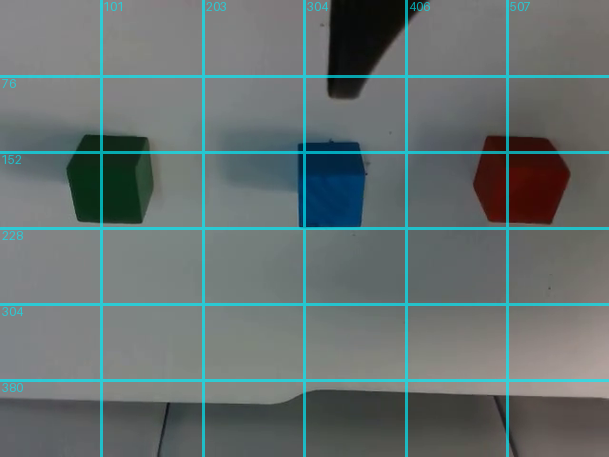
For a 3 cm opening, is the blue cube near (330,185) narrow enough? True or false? false
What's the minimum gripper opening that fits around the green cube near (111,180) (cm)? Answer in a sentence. The physical width of the green cube near (111,180) comes out to 6.9 cm.
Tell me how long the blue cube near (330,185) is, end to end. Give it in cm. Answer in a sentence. The longest visible dimension of the blue cube near (330,185) is 6.9 cm.
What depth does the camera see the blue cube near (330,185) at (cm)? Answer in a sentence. The camera's distance to the blue cube near (330,185) comes out to 42.8 cm.
